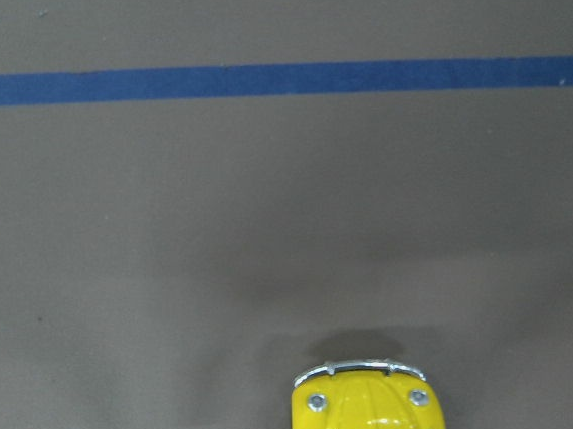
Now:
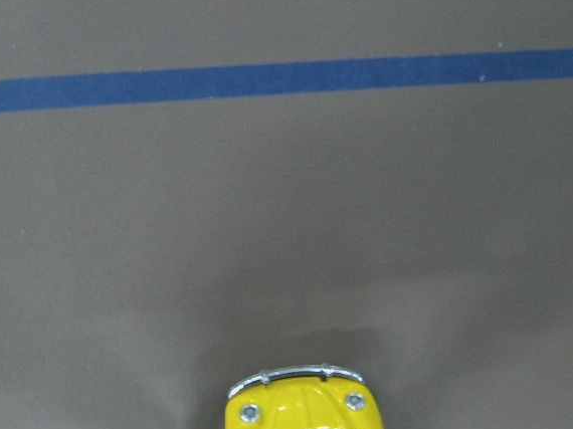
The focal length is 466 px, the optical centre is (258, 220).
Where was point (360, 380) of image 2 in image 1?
[421, 376]
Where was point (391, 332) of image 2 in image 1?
[454, 331]
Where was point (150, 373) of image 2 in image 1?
[218, 356]
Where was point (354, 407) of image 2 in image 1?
[417, 402]
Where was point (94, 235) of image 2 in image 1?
[172, 223]
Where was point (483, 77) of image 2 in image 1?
[562, 82]
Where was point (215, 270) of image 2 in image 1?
[285, 262]
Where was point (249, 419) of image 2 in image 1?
[316, 407]
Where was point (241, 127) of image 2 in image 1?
[317, 124]
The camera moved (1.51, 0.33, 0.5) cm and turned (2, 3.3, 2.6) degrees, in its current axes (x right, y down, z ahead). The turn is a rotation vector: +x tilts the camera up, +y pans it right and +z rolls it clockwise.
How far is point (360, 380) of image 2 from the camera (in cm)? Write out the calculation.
Match in image 1: (421, 376)
Lens distortion: small
Without the rotation = (421, 376) rotated by (-2, -3.3, -2.6) degrees = (400, 384)
Disparity in x = 400 − 360 = 40 px
Pixels from centre = 400 − 258 = 142 px
Depth = (focal length × move right − pixels from centre × move ahead) ÷ disparity = (466 × 1.51 − 142 × 0.5) ÷ 40 = (703.66 − 71) ÷ 40 = 632.66 ÷ 40 = 15.8 cm
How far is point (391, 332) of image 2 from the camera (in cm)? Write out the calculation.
Match in image 1: (454, 331)
Lens distortion: small
Without the rotation = (454, 331) rotated by (-2, -3.3, -2.6) degrees = (430, 337)
Disparity in x = 430 − 391 = 39 px
Pixels from centre = 430 − 258 = 172 px
Depth = (focal length × move right − pixels from centre × move ahead) ÷ disparity = (466 × 1.51 − 172 × 0.5) ÷ 39 = (703.66 − 86) ÷ 39 = 617.66 ÷ 39 = 15.8 cm
